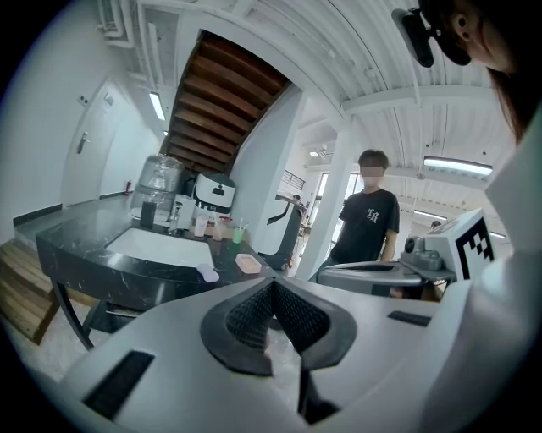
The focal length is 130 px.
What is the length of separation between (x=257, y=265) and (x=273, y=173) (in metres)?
0.975

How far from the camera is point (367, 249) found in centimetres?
74.0

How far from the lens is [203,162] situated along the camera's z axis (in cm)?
237.3

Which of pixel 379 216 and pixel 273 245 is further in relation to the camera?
pixel 273 245

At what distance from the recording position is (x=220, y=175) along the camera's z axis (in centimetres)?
163.5

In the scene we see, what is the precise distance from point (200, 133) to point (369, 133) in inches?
117.02

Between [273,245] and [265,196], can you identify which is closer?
[265,196]

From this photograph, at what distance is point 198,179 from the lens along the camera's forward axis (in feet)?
5.262

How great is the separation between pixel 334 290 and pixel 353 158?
7.157 ft

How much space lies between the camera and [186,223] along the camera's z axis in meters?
1.228

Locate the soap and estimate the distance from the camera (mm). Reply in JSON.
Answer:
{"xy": [208, 273], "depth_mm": 383}

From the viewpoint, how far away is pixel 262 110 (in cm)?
163.6

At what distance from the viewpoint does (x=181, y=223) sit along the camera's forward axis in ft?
3.890

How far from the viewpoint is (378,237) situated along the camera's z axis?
2.295 ft

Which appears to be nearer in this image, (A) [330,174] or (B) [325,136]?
(A) [330,174]

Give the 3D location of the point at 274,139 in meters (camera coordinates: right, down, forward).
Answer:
(0.026, -0.937, 1.444)

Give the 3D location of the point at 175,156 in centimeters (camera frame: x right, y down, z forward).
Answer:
(-194.7, -118.1, 206.9)

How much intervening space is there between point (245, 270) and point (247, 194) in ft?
4.141
